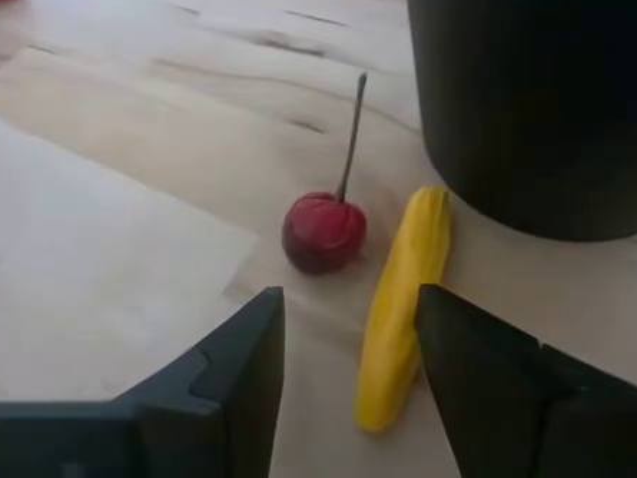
Prompt: If only the right half of the picture were kept, would the part of the black round plastic plant pot located at (579,92) be cropped out?
Response: no

Prompt: On a centred gripper, which side is a bumper pad against the black round plastic plant pot located at (579,92) least needed, left or right?
Response: left

